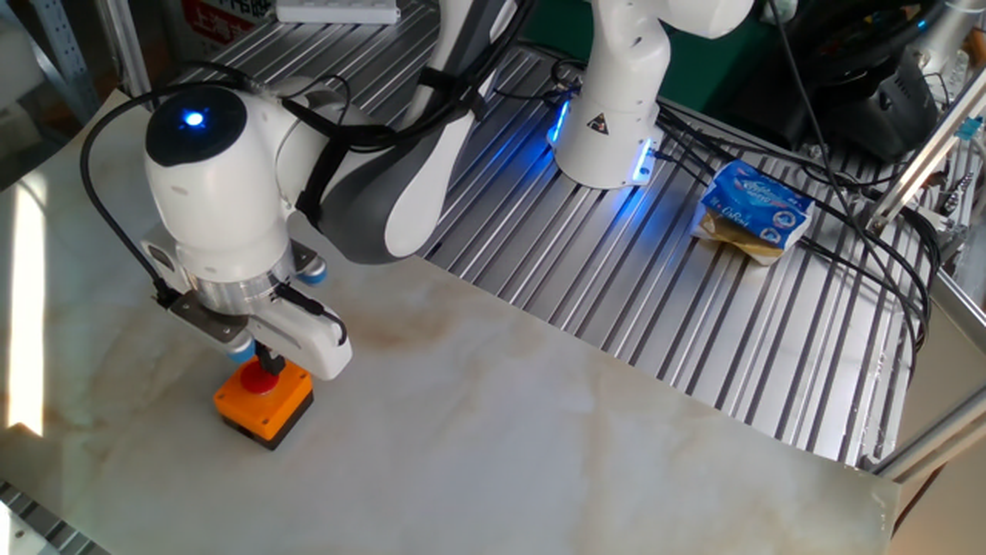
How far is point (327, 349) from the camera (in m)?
0.61
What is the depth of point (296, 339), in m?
0.60
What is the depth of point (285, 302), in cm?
59.4
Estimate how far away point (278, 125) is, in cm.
51.6
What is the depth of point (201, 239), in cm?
50.8
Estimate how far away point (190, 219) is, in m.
0.49
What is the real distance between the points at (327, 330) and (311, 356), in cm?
3.5
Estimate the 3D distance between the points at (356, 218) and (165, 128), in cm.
14.0
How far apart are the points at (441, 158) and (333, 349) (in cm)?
20.5
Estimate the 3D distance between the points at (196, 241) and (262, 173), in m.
0.07
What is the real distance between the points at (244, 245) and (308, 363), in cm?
14.4
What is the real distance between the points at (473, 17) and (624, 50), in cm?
50.6
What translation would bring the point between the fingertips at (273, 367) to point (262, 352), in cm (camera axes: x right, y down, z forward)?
0.3, -2.1, -4.4
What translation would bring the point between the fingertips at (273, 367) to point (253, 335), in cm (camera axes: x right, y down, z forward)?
1.0, -4.3, -9.3
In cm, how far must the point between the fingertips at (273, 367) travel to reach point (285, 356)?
11.2
